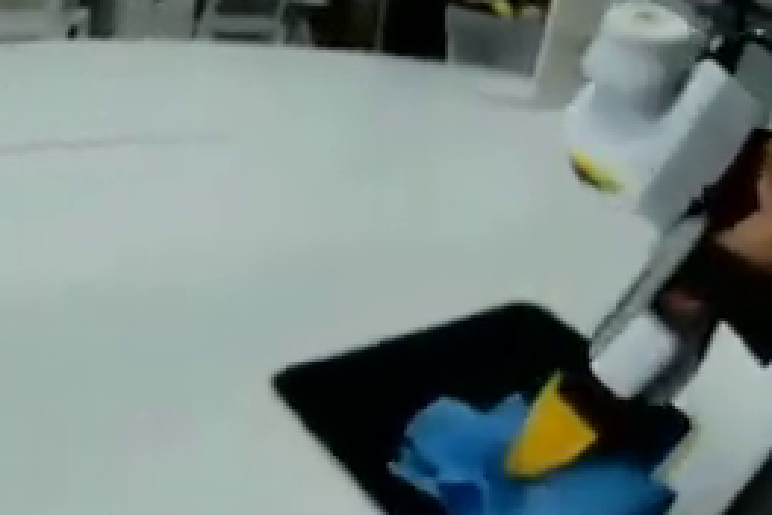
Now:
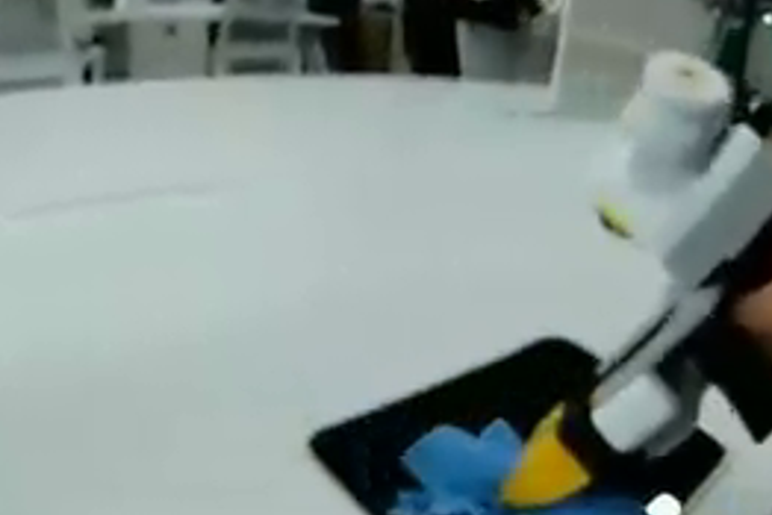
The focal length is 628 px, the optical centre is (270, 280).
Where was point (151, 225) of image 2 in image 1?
[126, 171]
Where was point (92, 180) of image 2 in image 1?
[71, 128]
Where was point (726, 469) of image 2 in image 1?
[692, 443]
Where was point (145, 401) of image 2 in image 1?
[109, 333]
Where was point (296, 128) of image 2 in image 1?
[277, 93]
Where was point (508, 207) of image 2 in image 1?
[484, 182]
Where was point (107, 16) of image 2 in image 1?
out of view
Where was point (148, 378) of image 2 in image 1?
[114, 311]
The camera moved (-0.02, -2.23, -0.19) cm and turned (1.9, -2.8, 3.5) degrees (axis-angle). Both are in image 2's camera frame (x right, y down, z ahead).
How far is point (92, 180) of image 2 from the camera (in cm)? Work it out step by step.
Match in image 1: (71, 128)
Lens distortion: too large to triangulate
Depth ≈ 65.8 cm
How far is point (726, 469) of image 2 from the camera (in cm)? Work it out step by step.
Match in image 1: (692, 443)
Lens distortion: too large to triangulate
Depth ≈ 29.8 cm
